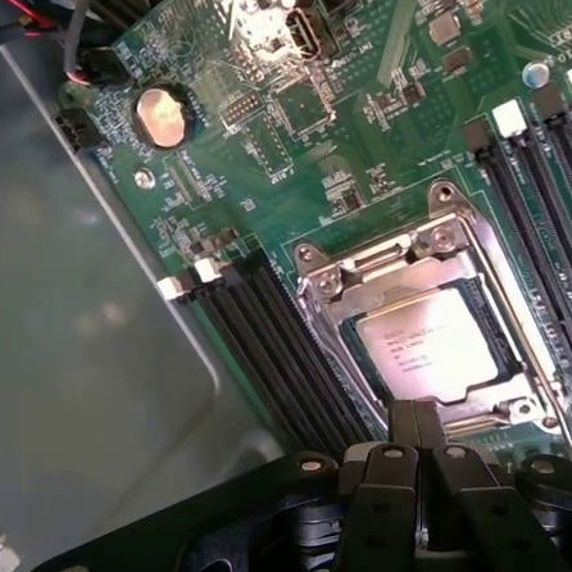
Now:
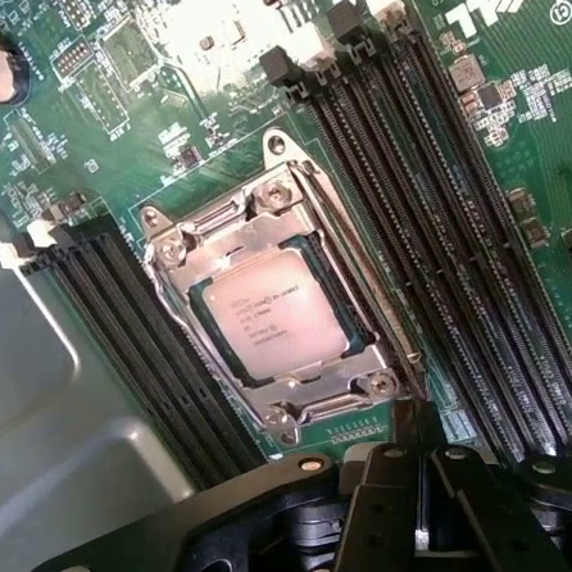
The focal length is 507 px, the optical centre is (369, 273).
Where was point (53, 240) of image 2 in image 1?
[218, 276]
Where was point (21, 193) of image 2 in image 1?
[170, 226]
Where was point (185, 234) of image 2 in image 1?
[344, 271]
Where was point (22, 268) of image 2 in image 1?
[179, 299]
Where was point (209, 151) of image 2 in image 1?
[372, 197]
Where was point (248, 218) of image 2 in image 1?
[409, 260]
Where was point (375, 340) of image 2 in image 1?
[523, 370]
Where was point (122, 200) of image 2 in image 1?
[276, 237]
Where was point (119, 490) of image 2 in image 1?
hidden
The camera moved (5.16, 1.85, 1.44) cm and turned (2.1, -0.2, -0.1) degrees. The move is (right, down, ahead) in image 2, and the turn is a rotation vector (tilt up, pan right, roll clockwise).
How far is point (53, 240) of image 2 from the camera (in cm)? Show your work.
In image 1: (218, 276)
Lens distortion: small
Without the rotation = (218, 276) rotated by (-2.1, 0.2, 0.1) degrees = (220, 294)
Parallax in x = 220 - 53 = 167 px
Pixels from centre = 220 - 369 = -149 px
Depth = (focal length · move right - pixels from centre · move ahead) / parallax = (507 · 5.16 - (-149) · 1.44) / 167 = (2616.12 - (-214.56)) / 167 = 2830.68 / 167 = 17.0 cm
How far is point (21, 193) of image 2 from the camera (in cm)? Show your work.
In image 1: (170, 226)
Lens distortion: too large to triangulate
Depth ≈ 18.5 cm
